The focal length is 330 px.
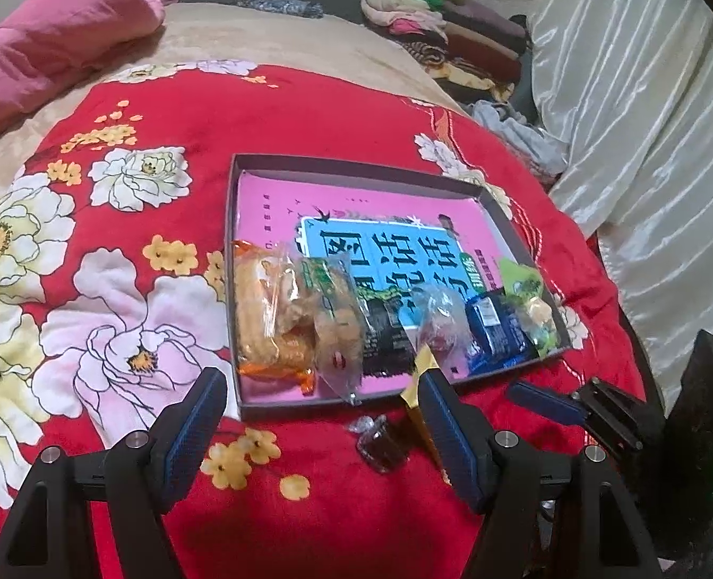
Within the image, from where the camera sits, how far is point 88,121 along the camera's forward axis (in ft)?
0.884

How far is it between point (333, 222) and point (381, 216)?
0.055 m

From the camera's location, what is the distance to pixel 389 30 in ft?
4.168

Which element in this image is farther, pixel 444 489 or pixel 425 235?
pixel 425 235

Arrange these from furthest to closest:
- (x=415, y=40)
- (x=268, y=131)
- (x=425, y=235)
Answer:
(x=415, y=40) → (x=268, y=131) → (x=425, y=235)

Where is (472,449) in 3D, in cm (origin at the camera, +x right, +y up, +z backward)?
(3.0, -4.0, -7.2)

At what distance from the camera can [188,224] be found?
0.229 metres

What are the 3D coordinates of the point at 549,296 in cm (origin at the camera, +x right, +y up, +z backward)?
(20.4, -0.7, -30.4)

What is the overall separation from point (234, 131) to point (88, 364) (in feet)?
0.997

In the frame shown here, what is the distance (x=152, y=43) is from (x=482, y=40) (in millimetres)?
1605

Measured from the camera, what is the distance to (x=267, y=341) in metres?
0.180

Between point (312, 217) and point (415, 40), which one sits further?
point (415, 40)

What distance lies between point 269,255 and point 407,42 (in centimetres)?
161.4

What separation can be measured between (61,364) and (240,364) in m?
0.128

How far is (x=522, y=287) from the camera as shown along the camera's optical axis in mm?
259

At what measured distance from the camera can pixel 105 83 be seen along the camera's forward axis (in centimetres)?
32.5

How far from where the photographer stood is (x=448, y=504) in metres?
0.186

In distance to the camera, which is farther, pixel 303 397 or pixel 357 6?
pixel 357 6

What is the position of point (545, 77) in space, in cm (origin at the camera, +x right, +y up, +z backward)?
(109.7, 117.2, -132.7)

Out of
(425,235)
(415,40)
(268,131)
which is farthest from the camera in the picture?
(415,40)

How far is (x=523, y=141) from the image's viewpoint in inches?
49.96

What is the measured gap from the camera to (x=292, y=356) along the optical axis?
0.185 m

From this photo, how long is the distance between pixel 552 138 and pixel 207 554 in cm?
184.1
